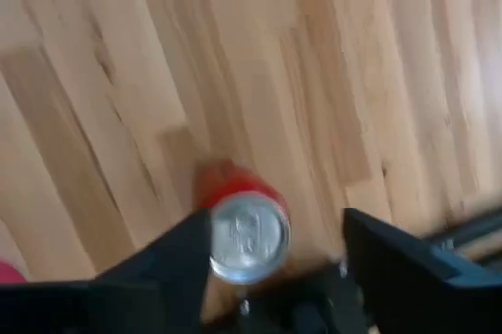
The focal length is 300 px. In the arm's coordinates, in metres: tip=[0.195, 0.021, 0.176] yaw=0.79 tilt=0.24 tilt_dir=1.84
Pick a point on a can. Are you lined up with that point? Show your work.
Can: pixel (245, 204)
Spot straight below the gripper: (244, 158)
Offset right in the picture ≈ -0.009 m
Offset up in the picture ≈ -0.012 m
Picture right, in the arm's axes = (cos(yaw), sin(yaw)) = (cos(0.79), sin(0.79)) = (0.704, 0.710)
Picture up, in the arm's axes = (-sin(yaw), cos(yaw)) = (-0.710, 0.704)
Move = offset right × picture right + offset up × picture up = -0.009 × (0.704, 0.710) + (-0.012) × (-0.710, 0.704) = (0.002, -0.015) m
Target = tip + move = (0.195, 0.021) + (0.002, -0.015) = (0.197, 0.006) m
Length of the move = √(0.002² + (-0.015)²) = 0.015 m
Lined up (within 0.02 m)? 0.015 < 0.02, so yes
